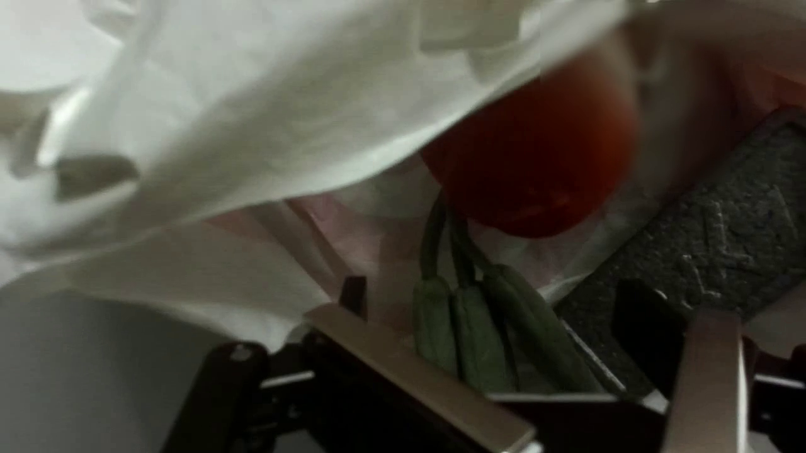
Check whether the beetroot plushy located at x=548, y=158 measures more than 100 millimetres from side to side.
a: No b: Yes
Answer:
a
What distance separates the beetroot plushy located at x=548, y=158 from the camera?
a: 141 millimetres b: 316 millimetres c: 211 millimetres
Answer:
a
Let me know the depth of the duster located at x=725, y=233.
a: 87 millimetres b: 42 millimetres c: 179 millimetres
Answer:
c
